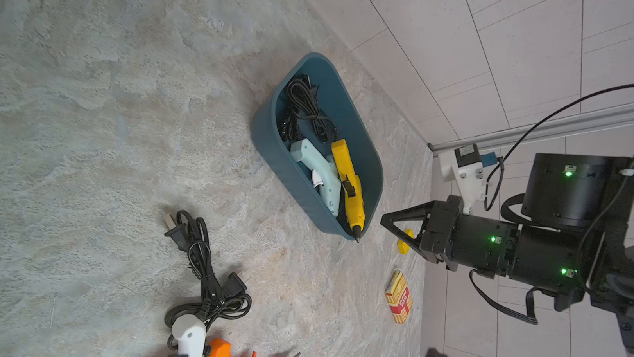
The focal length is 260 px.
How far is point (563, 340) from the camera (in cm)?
59.3
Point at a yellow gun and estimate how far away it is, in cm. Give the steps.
Position in the image: (349, 179)
Edges: (340, 140), (361, 232)
Size in pixels = √((361 − 340)² + (232 − 140)²) = 94 px
Actual size ≈ 14.9 cm
Depth = focal length × actual size ÷ size in pixels = 260 × 14.9 ÷ 94 = 41.2 cm
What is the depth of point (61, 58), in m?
0.220
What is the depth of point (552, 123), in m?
0.651
